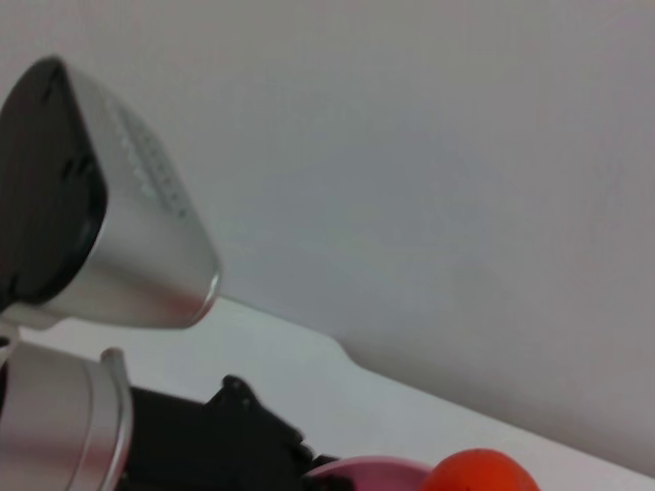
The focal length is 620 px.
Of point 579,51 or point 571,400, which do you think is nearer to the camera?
point 579,51

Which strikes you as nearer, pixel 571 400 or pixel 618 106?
pixel 618 106

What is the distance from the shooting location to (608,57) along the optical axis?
34.1cm

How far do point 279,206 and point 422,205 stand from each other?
14.5cm

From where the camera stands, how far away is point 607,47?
338mm

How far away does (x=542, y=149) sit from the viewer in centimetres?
38.8

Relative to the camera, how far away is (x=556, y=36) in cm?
35.1

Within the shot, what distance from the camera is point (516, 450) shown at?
18.74 inches

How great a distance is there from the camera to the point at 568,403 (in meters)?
0.479

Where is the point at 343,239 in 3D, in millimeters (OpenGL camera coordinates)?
(8, 6, -527)

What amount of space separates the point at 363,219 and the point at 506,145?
0.141 metres

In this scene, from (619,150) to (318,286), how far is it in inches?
11.68

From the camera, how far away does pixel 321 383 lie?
1.824 feet

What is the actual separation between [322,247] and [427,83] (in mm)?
188

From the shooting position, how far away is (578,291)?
1.389 ft

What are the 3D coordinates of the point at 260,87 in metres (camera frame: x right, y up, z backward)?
(-0.059, 0.127, -0.493)

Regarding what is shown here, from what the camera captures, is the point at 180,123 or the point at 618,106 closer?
the point at 618,106

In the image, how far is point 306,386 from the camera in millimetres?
555

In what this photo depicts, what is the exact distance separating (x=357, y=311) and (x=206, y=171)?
193 millimetres

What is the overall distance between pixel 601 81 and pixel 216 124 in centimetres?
31.7

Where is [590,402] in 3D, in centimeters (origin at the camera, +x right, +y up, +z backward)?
(19.0, -11.6, -46.6)
